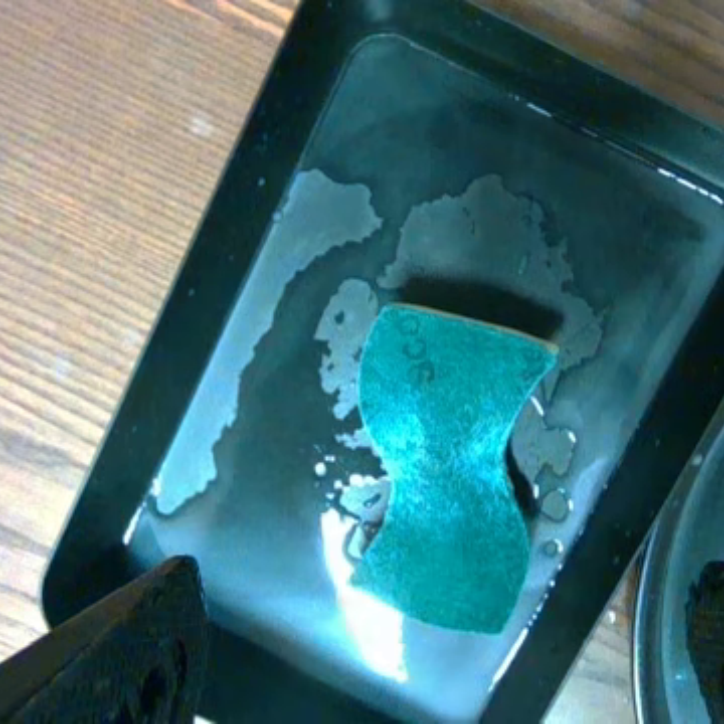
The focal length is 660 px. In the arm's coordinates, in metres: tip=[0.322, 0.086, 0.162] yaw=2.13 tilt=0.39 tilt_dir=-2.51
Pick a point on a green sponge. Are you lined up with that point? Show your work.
Green sponge: pixel (453, 371)
Spot straight below the gripper: (458, 429)
Offset right in the picture ≈ -0.002 m
Offset up in the picture ≈ 0.021 m
Picture right, in the arm's axes = (cos(yaw), sin(yaw)) = (cos(2.13), sin(2.13)) = (-0.531, 0.848)
Picture up, in the arm's axes = (-sin(yaw), cos(yaw)) = (-0.848, -0.531)
Move = offset right × picture right + offset up × picture up = -0.002 × (-0.531, 0.848) + 0.021 × (-0.848, -0.531) = (-0.017, -0.013) m
New position = tip + move = (0.322, 0.086) + (-0.017, -0.013) = (0.305, 0.073) m
Length of the move = √((-0.017)² + (-0.013)²) = 0.021 m
Lined up (within 0.02 m)? 0.021 ≥ 0.02, so no
